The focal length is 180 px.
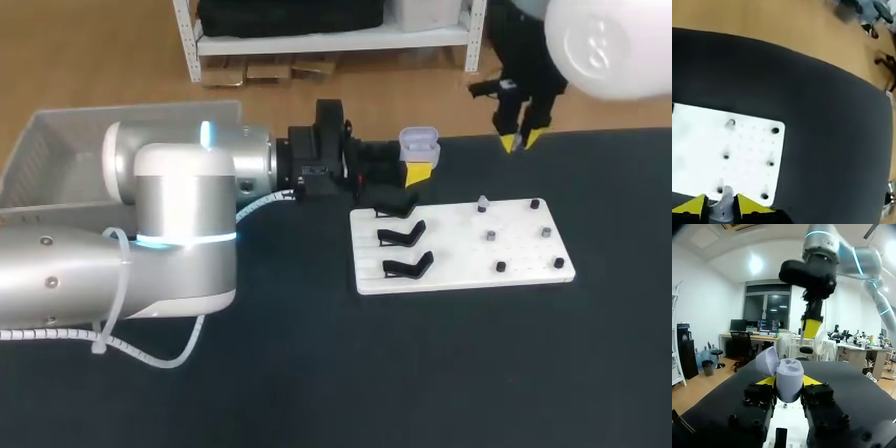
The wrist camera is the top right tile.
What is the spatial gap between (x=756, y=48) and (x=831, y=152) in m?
0.274

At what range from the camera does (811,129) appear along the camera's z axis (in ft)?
1.202

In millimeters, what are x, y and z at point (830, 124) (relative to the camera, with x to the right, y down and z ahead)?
(104, 25, 387)

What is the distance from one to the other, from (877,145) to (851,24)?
1.820m

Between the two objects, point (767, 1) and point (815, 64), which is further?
point (767, 1)

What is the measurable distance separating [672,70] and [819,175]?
366 mm

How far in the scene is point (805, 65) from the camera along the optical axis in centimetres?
40.1

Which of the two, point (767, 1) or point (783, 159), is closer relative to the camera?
point (783, 159)

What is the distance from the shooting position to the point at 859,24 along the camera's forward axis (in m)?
1.854

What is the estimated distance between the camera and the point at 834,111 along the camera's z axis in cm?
40.0

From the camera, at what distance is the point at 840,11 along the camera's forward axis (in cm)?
163.1

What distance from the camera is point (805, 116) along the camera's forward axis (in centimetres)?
36.8

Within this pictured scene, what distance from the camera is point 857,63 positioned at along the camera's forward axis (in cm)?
161.4

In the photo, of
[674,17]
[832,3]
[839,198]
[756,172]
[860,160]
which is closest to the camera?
[756,172]

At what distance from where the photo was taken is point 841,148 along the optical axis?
0.386 m

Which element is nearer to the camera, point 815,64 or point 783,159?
point 783,159

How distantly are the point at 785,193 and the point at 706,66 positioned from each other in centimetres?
29.1

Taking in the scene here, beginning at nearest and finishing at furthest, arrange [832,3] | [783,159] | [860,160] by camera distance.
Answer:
1. [783,159]
2. [860,160]
3. [832,3]

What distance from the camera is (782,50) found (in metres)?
0.391

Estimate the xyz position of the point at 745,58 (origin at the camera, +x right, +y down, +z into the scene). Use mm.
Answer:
(-75, -113, 353)

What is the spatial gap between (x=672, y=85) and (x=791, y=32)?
1324 millimetres

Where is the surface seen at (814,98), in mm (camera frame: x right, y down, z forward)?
(69, -30, 388)

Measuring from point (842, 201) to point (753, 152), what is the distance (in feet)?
0.793
